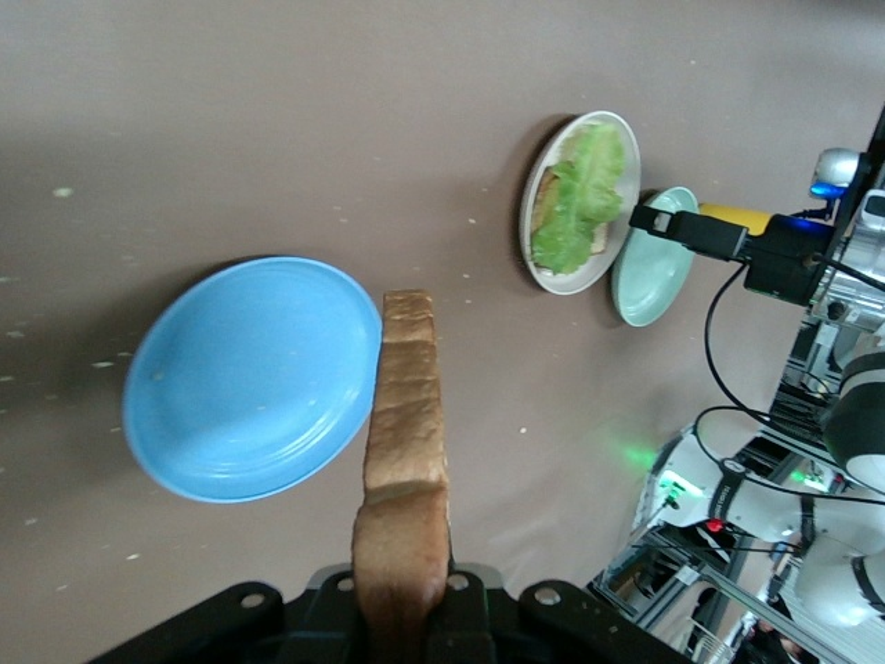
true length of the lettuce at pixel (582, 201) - 16.2 cm
